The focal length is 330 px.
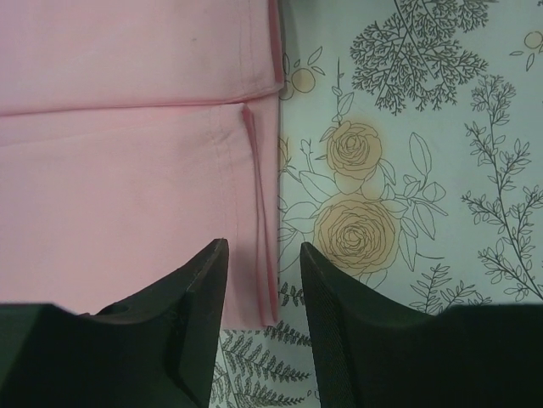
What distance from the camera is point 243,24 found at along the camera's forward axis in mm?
171

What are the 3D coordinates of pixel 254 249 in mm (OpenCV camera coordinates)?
(-5, 21, 166)

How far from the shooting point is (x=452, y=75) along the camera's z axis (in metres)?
0.15

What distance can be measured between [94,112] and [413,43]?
17.2 centimetres

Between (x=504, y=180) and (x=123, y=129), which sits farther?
(x=123, y=129)

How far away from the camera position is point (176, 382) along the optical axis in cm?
7.0

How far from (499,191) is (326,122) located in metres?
0.08

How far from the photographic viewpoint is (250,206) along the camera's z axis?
0.17 m

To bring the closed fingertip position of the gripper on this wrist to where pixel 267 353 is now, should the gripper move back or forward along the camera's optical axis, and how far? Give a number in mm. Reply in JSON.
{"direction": "forward", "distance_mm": 19}

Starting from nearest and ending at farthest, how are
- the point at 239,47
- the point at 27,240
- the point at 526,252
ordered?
the point at 526,252
the point at 239,47
the point at 27,240

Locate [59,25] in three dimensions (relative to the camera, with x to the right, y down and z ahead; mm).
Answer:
(-121, -107, 193)

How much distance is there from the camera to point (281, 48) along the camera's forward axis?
0.545ft

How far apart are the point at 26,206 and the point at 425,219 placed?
22.0 centimetres

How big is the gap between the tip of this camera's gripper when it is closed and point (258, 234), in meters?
0.02

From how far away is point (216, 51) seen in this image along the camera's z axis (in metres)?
0.17

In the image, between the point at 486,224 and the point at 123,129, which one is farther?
the point at 123,129

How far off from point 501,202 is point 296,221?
3.63 inches

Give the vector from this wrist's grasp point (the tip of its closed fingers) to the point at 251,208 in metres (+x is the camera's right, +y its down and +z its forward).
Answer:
(-0.005, -0.017, 0.019)

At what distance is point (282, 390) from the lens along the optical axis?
16.6 cm

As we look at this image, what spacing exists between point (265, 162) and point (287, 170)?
0.01 meters

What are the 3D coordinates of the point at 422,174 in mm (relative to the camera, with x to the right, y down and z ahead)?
(73, -15, 154)

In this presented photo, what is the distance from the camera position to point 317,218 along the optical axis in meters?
0.16

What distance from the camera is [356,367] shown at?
0.06m

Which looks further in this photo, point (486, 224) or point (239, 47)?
point (239, 47)

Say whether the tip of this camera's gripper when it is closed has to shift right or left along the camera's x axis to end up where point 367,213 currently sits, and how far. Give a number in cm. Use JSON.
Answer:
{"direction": "right", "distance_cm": 5.0}

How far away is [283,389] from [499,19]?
0.659ft

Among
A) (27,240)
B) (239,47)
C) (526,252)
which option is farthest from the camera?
(27,240)
